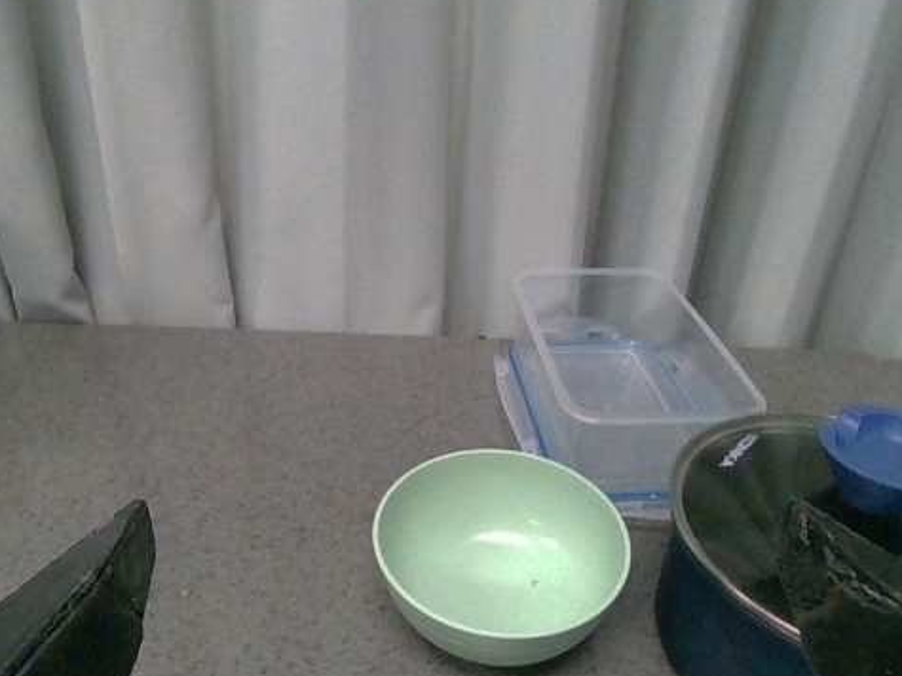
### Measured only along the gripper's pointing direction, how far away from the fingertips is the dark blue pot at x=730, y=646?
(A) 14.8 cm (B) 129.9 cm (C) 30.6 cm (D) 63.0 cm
A

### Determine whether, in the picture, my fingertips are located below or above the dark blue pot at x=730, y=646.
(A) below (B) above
B

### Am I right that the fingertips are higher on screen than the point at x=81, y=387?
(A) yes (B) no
B

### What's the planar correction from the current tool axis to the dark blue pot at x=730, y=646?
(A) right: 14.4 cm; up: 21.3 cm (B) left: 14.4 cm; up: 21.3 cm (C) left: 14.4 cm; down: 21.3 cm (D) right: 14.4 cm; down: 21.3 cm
D

